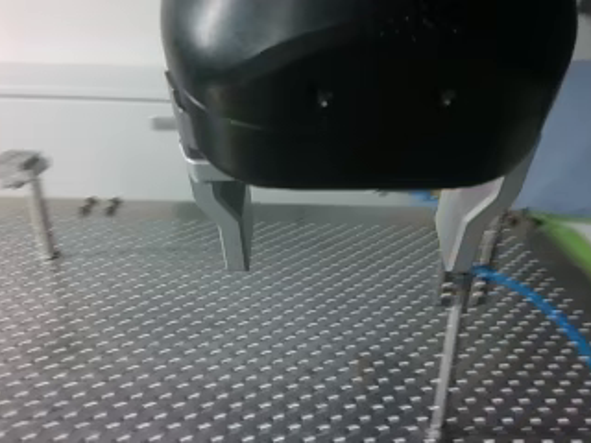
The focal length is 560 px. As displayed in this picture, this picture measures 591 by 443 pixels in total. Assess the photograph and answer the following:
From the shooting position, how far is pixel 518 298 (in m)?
0.538

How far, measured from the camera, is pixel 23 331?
1.520 feet

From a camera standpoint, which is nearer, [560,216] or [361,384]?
[361,384]

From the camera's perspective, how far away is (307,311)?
505 mm

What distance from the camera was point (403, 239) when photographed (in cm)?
65.2

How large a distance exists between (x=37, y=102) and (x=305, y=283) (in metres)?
0.825

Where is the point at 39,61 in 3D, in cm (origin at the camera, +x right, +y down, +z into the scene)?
(-59.7, -37.3, 133.8)

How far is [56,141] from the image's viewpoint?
3.788ft

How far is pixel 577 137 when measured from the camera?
3.125ft

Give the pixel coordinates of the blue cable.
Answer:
(575, 342)

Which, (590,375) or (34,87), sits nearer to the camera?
(590,375)

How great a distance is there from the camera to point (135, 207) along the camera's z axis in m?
0.705

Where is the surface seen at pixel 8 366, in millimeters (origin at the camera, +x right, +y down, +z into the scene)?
(-215, 109, 422)

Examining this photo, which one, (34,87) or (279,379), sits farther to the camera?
(34,87)

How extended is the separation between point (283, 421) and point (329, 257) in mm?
245

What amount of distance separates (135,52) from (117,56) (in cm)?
4.5

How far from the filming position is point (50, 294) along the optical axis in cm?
51.6

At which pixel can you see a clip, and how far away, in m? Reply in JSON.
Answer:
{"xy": [458, 298], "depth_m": 0.325}

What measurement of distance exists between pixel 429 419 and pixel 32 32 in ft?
4.230
